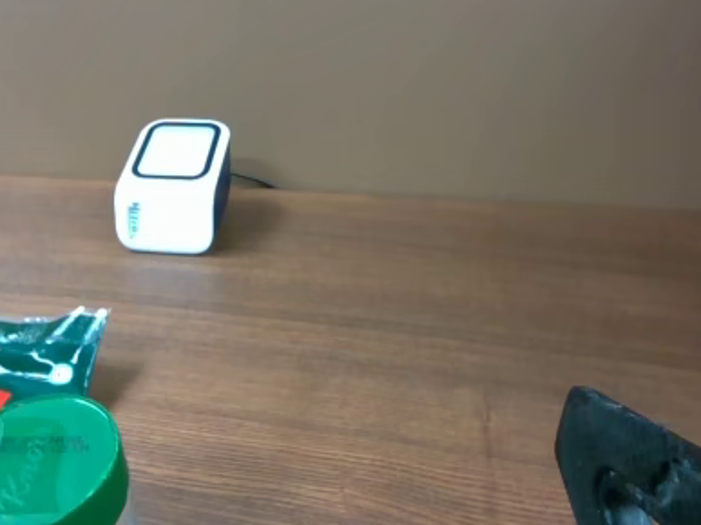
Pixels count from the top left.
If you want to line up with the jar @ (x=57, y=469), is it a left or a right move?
left
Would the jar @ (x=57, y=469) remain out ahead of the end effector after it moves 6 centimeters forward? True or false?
false
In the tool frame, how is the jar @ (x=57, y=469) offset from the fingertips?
6.1 centimeters left, 6.4 centimeters down, 4.4 centimeters forward
